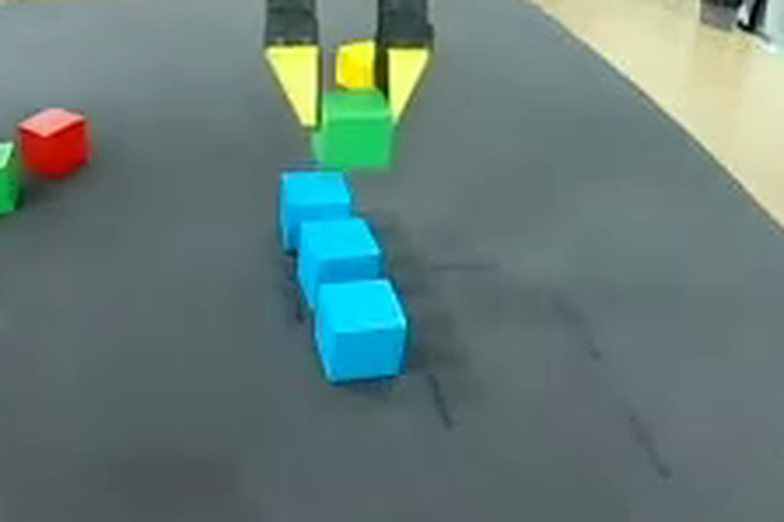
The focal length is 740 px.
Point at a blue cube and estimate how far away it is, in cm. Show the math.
Location: (355, 320)
Edges: (362, 282), (362, 380)
Span in the image = 380 − 282 = 98 px
Real span ≈ 4.0 cm
Depth = focal length × real span / span in the image = 740 × 4.0 / 98 = 30.2 cm
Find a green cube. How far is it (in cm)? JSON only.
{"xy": [355, 117], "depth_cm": 30.4}
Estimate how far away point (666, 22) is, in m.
3.48
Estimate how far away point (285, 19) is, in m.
0.29
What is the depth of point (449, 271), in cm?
37.0
